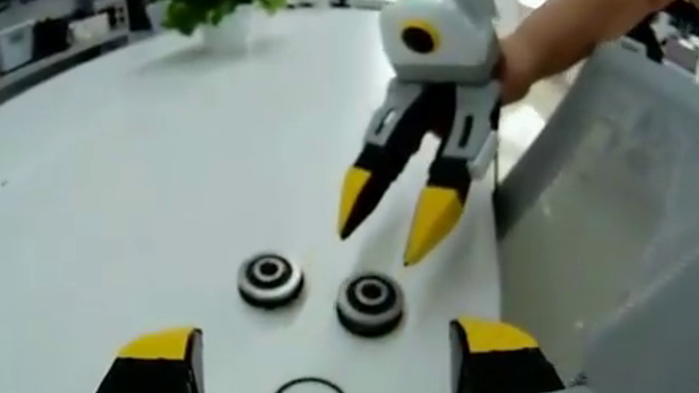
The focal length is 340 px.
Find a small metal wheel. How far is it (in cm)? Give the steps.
Position in the image: (271, 282)
Opposite edges: (238, 280), (303, 280)
Apparent size = 303 − 238 = 65 px
True size ≈ 4.2 cm
Distance = focal length × true size ÷ apparent size = 340 × 4.2 ÷ 65 = 22.0 cm
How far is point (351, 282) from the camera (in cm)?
20.6
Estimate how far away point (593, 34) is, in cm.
22.0
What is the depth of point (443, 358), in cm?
17.3
